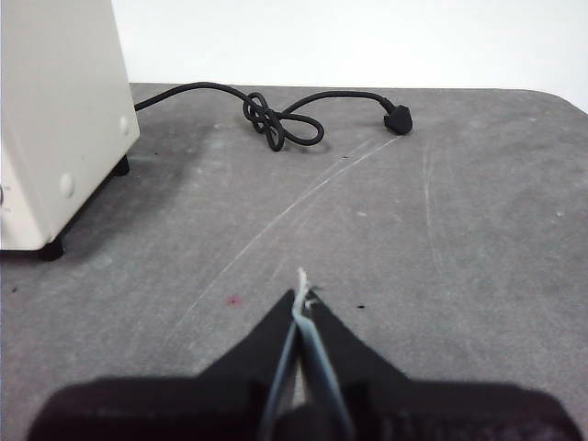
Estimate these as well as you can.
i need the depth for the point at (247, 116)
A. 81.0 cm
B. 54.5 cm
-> B
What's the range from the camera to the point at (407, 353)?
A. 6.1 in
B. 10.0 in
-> B
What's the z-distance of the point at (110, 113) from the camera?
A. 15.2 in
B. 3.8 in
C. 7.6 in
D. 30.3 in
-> A
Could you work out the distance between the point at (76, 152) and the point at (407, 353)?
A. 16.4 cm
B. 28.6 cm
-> B
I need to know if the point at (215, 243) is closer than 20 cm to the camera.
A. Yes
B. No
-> B
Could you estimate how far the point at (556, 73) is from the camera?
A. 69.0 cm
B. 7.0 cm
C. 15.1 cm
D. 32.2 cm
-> A
